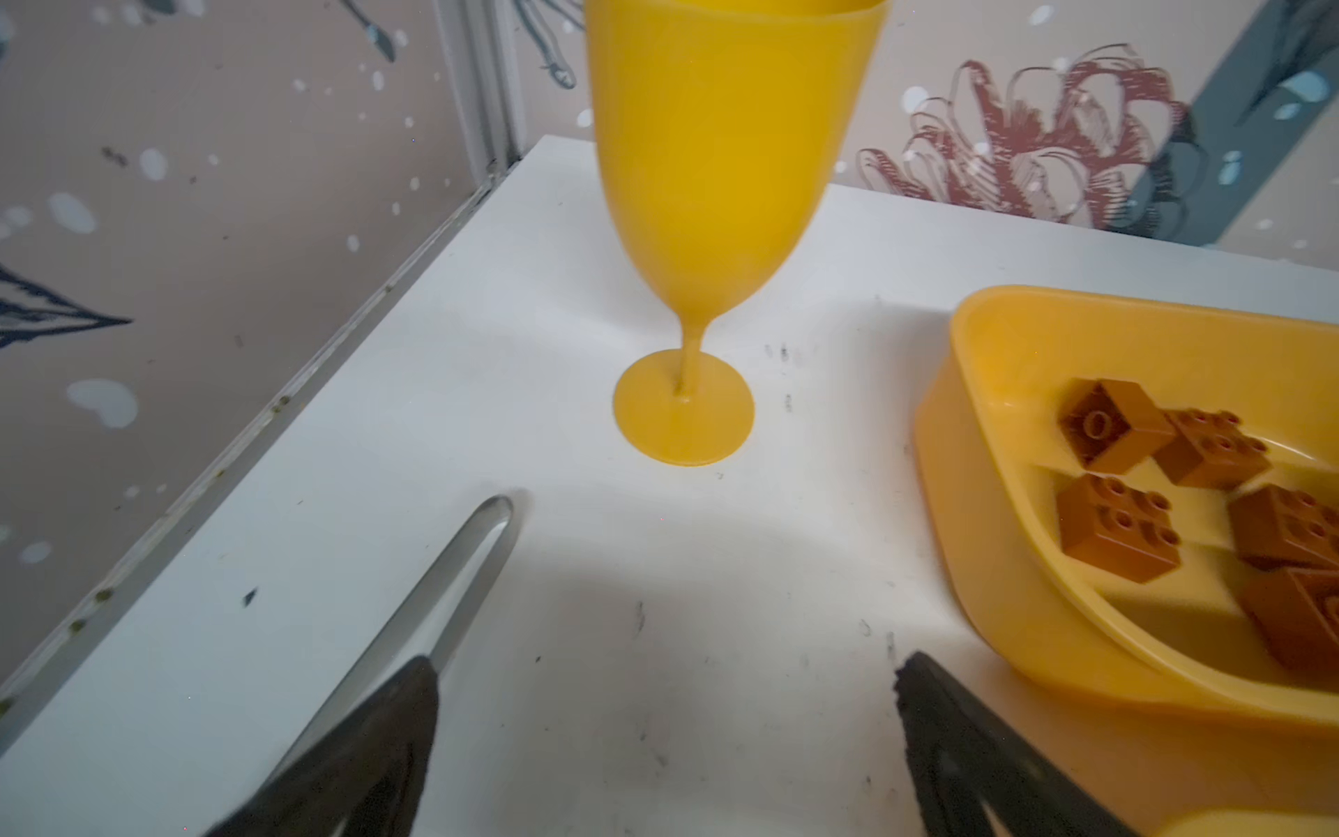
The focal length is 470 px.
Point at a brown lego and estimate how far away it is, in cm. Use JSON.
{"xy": [1118, 533], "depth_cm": 19.2}
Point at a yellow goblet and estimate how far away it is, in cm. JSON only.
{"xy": [722, 82], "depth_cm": 10.8}
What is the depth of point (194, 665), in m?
0.163
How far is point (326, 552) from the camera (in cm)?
19.0
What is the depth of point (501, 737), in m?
0.157
